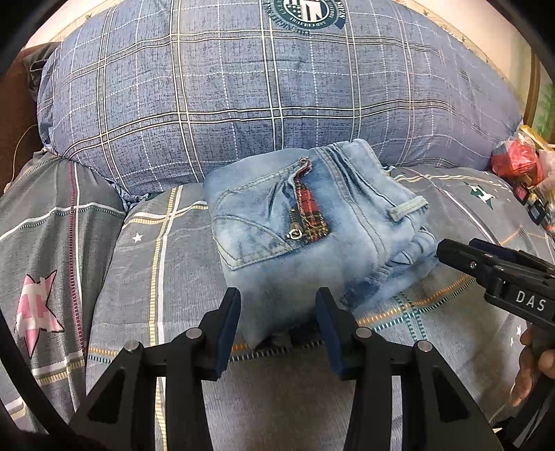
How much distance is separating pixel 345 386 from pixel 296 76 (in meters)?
0.398

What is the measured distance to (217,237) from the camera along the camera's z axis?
0.606 ft

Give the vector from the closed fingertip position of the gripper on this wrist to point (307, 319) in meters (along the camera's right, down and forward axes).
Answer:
(0.021, 0.021, 0.005)

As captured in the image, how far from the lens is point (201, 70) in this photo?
0.778 ft

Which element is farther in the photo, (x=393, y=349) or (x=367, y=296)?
(x=367, y=296)

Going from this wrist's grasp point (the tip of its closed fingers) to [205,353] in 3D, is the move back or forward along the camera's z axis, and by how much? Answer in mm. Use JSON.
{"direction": "back", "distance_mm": 62}

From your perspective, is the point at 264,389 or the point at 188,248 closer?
the point at 264,389

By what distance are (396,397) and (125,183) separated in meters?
0.469

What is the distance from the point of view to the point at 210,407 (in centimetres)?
12.0

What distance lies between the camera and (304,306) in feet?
0.434

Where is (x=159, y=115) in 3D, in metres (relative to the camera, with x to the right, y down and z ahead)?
(-0.184, -0.192, 0.256)

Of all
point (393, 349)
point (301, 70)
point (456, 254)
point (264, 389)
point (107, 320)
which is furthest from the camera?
point (301, 70)

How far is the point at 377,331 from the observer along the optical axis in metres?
0.153

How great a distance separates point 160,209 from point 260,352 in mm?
252

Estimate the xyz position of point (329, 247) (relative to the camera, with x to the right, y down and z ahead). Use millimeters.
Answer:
(37, 7, 147)

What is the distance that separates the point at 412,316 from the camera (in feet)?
0.500

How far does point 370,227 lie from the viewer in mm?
156

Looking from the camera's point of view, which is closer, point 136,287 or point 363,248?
point 363,248

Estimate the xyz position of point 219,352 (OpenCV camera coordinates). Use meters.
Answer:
(-0.022, 0.043, 0.070)

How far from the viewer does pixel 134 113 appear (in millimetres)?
242

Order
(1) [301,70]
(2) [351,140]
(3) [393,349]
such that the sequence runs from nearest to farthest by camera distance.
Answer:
(3) [393,349]
(1) [301,70]
(2) [351,140]

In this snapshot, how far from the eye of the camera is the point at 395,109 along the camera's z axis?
1.049ft

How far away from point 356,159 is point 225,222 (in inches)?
6.40

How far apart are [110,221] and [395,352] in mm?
362

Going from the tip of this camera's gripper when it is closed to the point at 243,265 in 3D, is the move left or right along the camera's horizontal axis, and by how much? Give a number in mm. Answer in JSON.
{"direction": "left", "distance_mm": 25}

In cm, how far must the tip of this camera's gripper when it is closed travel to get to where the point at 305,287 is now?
2.0

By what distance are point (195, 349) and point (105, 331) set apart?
186mm
